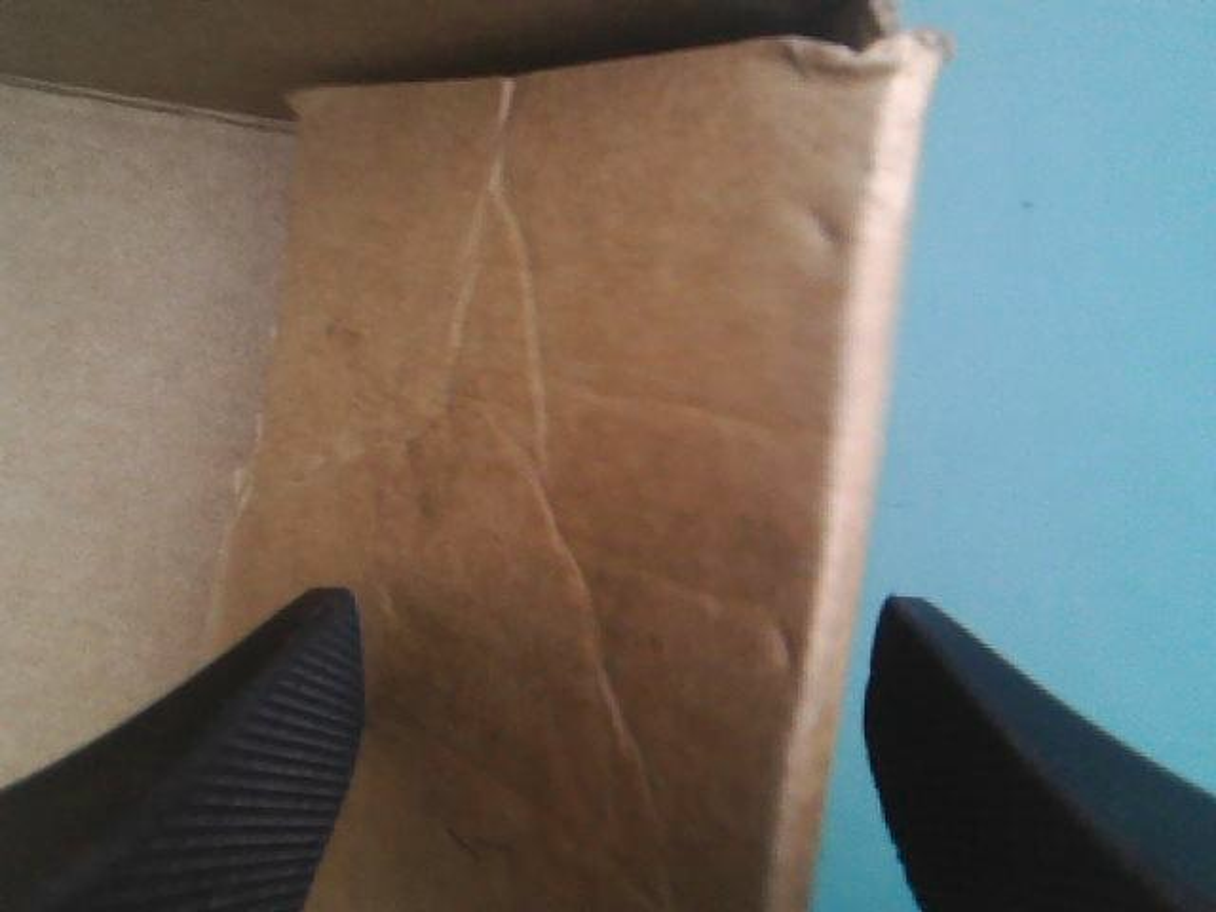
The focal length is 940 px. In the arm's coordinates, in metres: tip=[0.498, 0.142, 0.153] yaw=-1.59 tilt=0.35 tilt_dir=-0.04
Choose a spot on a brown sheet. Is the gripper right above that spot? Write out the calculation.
Brown sheet: pixel (576, 380)
Spot straight below the gripper: (616, 658)
Gap right in the image ≈ -0.006 m
Gap up in the image ≈ 0.036 m
Image right, in the arm's axes = (cos(yaw), sin(yaw)) = (cos(-1.59), sin(-1.59)) = (-0.019, -1.000)
Image up, in the arm's axes = (-sin(yaw), cos(yaw)) = (1.000, -0.019)
Move = gap right × image right + gap up × image up = -0.006 × (-0.019, -1.000) + 0.036 × (1.000, -0.019) = (0.036, 0.005) m
Goal = tip + move = (0.498, 0.142) + (0.036, 0.005) = (0.534, 0.147) m
Distance to move = √(0.036² + 0.005²) = 0.036 m
Lined up (within 0.02 m)? 0.036 ≥ 0.02, so no
